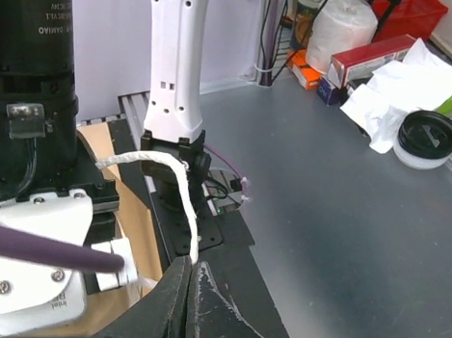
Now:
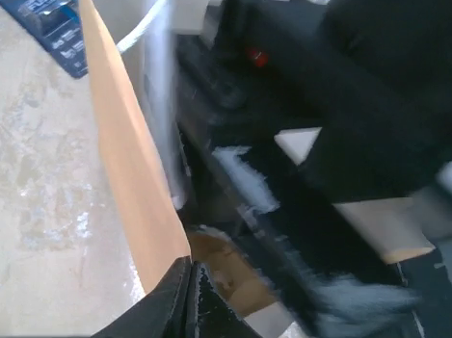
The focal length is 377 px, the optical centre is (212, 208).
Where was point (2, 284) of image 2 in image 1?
out of view
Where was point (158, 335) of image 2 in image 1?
on the gripper
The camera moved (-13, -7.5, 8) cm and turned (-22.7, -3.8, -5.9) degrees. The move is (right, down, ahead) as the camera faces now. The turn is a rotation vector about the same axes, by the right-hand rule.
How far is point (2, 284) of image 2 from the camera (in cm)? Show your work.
Same point in image 1: out of view, so can't triangulate
Estimated depth ≈ 39.9 cm
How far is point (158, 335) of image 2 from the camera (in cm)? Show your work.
Same point in image 1: it moves with the camera, so can't triangulate
Estimated depth ≈ 7.6 cm
